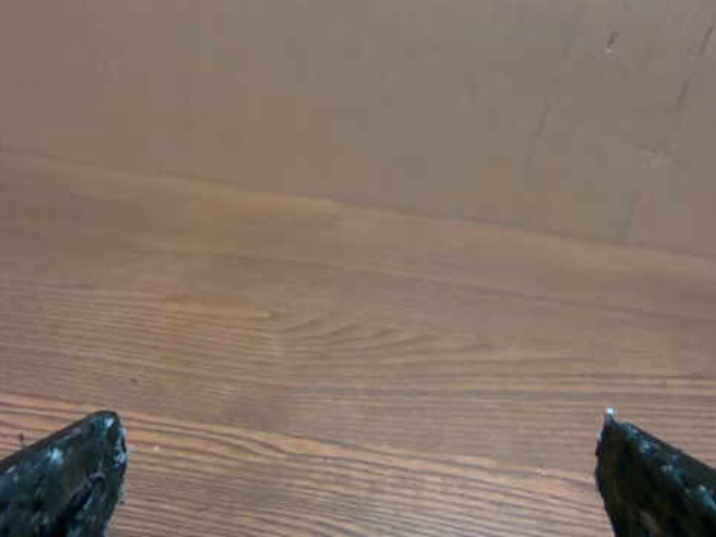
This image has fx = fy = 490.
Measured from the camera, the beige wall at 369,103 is 56.7 centimetres away.
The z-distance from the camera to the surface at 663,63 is 52.0 centimetres.
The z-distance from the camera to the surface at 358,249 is 51.8 centimetres.
